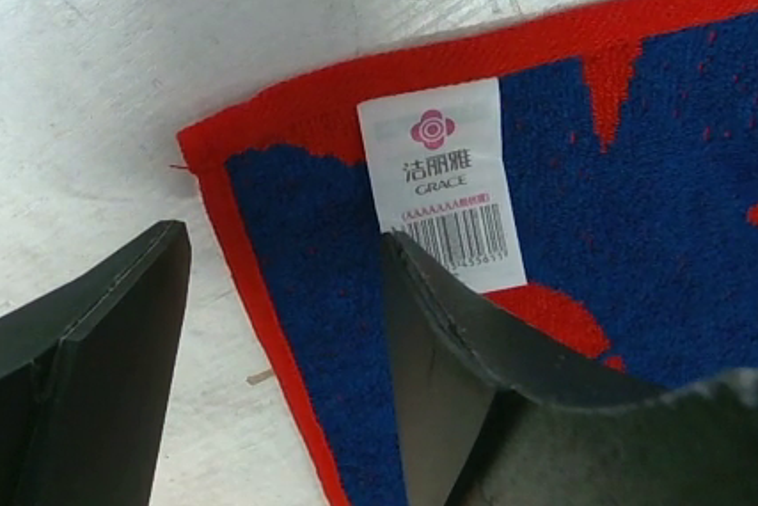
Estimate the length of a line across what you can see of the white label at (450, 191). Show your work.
Real size ≈ 3.1 cm
Edges: (374, 205), (507, 181)
Size in pixels = sqrt((507 - 374)^2 + (205 - 181)^2) = 135 px
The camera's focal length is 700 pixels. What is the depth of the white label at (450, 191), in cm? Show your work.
Depth = focal length * real size / size in pixels = 700 * 3.1 / 135 = 16.1 cm
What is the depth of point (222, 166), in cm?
15.7
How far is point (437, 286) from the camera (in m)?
0.11
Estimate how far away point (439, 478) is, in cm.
8.6
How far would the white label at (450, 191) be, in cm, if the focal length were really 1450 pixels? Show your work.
Depth = focal length * real size / size in pixels = 1450 * 3.1 / 135 = 33.3 cm
